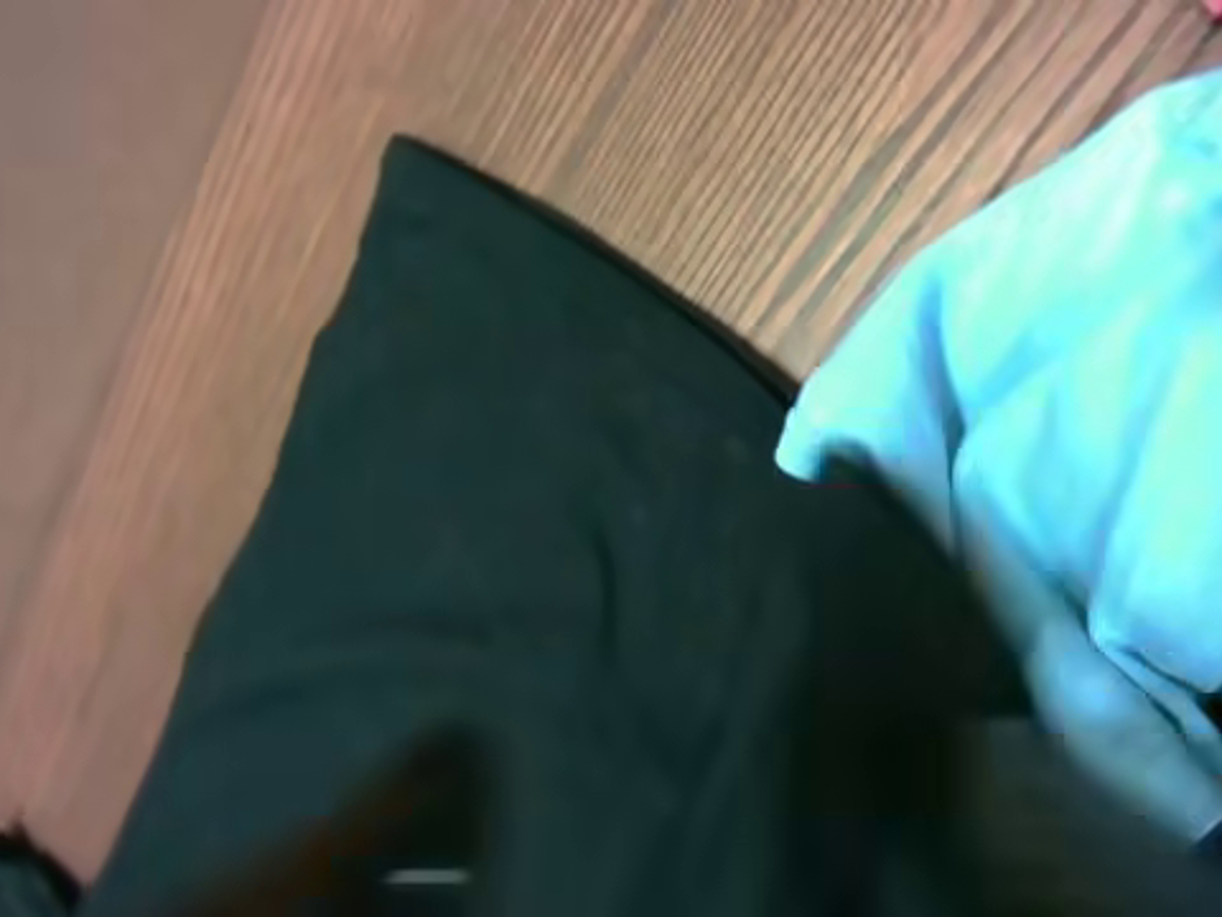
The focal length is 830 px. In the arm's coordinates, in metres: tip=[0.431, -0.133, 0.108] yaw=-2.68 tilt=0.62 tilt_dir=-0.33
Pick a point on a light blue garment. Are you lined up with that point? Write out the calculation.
Light blue garment: pixel (1187, 385)
Going straight down, the gripper lands at: (933, 610)
Gap right in the picture ≈ 0.049 m
Gap up in the picture ≈ 0.047 m
Picture right, in the arm's axes = (cos(yaw), sin(yaw)) = (cos(-2.68), sin(-2.68)) = (-0.895, -0.445)
Picture up, in the arm's axes = (-sin(yaw), cos(yaw)) = (0.445, -0.895)
Move = gap right × picture right + gap up × picture up = 0.049 × (-0.895, -0.445) + 0.047 × (0.445, -0.895) = (-0.023, -0.064) m
Target = tip + move = (0.431, -0.133) + (-0.023, -0.064) = (0.408, -0.197) m
Length of the move = √((-0.023)² + (-0.064)²) = 0.068 m
Lined up (within 0.02 m)? 0.068 ≥ 0.02, so no
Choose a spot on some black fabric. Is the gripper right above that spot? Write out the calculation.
Black fabric: pixel (543, 582)
Going straight down, the gripper lands at: (933, 610)
Gap right in the picture ≈ -0.123 m
Gap up in the picture ≈ -0.006 m (as if seen from straight overhead; perspective puts the point's pixel above the landing spot)
Picture right, in the arm's axes = (cos(yaw), sin(yaw)) = (cos(-2.68), sin(-2.68)) = (-0.895, -0.445)
Picture up, in the arm's axes = (-sin(yaw), cos(yaw)) = (0.445, -0.895)
Move = gap right × picture right + gap up × picture up = -0.123 × (-0.895, -0.445) + (-0.006) × (0.445, -0.895) = (0.107, 0.060) m
Target = tip + move = (0.431, -0.133) + (0.107, 0.060) = (0.538, -0.073) m
Length of the move = √(0.107² + 0.060²) = 0.123 m
Lined up (within 0.02 m)? 0.123 ≥ 0.02, so no
